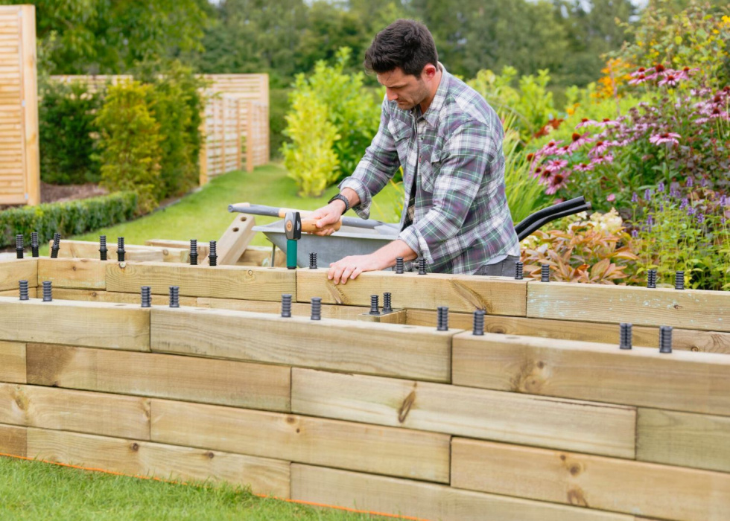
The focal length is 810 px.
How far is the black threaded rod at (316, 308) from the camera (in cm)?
266.0
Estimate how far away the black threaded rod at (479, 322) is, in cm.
247.4
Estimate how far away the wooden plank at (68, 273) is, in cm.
399.8
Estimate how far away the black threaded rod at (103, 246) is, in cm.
413.7
